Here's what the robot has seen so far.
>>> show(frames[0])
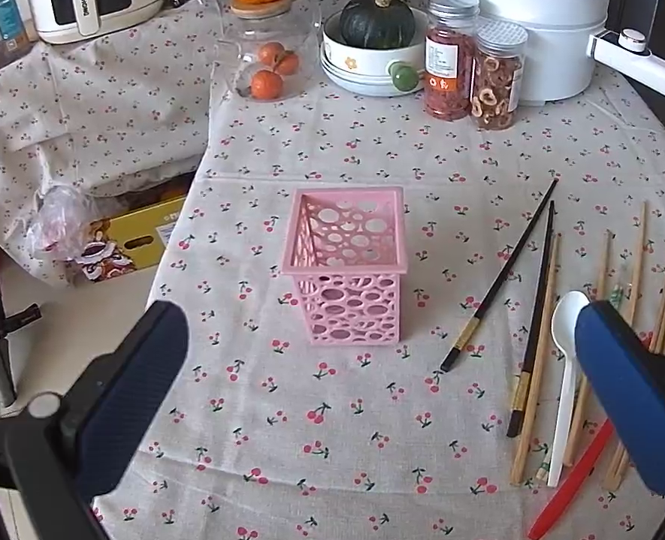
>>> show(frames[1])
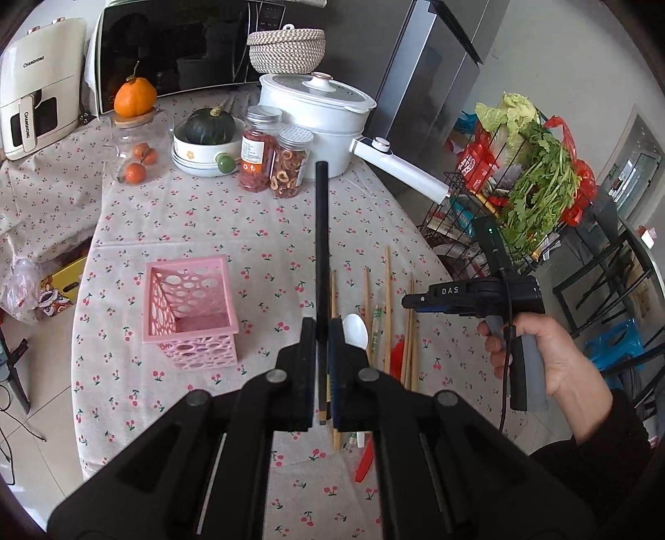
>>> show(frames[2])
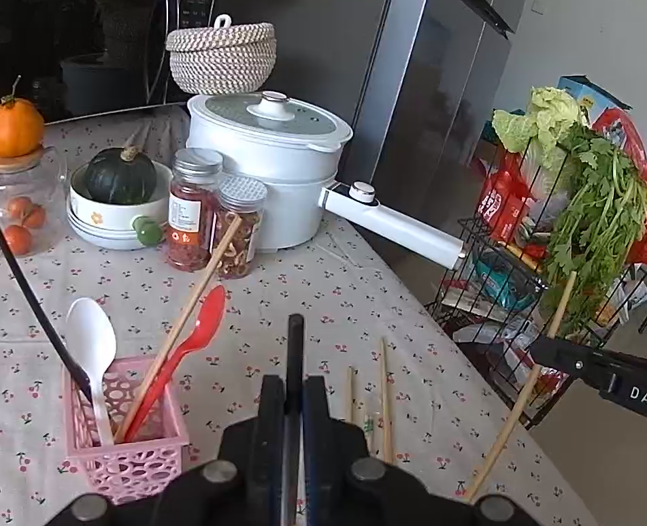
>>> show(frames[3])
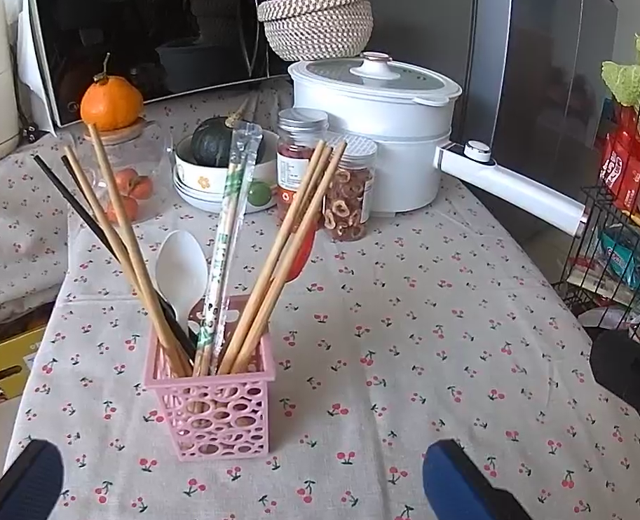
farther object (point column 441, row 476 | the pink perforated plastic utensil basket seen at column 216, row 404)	the pink perforated plastic utensil basket seen at column 216, row 404
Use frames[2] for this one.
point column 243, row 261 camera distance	52.0 centimetres
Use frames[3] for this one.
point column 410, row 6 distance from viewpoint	71.4 centimetres
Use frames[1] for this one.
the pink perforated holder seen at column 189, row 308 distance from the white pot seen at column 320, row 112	34.9 centimetres
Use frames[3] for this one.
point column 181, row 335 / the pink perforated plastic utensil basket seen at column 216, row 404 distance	5.2 centimetres
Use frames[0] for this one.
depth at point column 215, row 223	44.9 centimetres
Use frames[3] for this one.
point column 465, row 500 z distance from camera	8.4 centimetres
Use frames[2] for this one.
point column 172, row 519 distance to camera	5.9 centimetres
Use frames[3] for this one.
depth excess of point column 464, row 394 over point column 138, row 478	9.2 centimetres
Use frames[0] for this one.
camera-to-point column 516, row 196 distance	43.6 centimetres
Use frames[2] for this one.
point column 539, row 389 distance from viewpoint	58.3 centimetres
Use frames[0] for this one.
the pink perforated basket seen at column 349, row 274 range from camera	27.9 centimetres
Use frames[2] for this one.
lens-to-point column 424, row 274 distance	125.9 centimetres
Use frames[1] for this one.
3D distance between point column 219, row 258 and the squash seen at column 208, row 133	30.1 centimetres
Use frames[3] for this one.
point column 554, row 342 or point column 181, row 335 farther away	point column 554, row 342
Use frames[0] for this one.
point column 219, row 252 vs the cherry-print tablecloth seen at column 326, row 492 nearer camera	the cherry-print tablecloth seen at column 326, row 492
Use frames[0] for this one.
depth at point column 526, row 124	50.2 centimetres
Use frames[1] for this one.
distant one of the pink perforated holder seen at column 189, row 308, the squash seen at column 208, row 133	the squash
